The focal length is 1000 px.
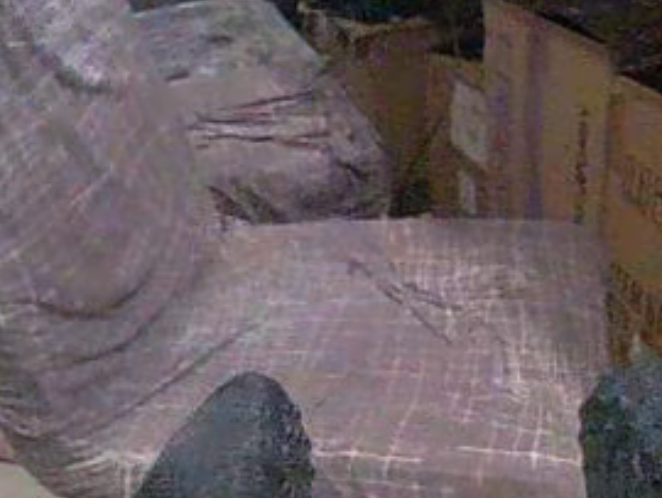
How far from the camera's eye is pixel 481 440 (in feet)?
2.199

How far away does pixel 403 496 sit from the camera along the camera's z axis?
65.6cm

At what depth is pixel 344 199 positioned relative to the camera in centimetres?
106.8

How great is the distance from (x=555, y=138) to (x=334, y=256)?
0.351m

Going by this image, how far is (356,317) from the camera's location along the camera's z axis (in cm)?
82.3

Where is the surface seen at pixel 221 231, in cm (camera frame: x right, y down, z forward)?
(-10.4, -1.5, 95.8)

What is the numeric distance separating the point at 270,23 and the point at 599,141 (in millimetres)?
579

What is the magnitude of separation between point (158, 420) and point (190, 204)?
249 mm

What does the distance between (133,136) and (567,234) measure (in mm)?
389

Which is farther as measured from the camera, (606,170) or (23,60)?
(606,170)

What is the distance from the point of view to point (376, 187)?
3.549ft

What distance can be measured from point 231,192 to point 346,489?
461 mm

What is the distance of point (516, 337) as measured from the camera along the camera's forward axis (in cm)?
77.3

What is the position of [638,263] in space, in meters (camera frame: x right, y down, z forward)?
(0.310, 0.015, 0.998)

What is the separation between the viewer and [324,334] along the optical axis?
2.647 feet

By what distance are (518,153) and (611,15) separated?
220mm

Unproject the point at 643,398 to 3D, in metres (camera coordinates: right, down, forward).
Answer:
(0.028, 0.013, 0.087)

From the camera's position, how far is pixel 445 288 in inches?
33.17

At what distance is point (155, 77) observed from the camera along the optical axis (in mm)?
911

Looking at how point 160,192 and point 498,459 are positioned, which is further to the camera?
point 160,192

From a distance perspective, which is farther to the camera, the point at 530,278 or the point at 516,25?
the point at 516,25
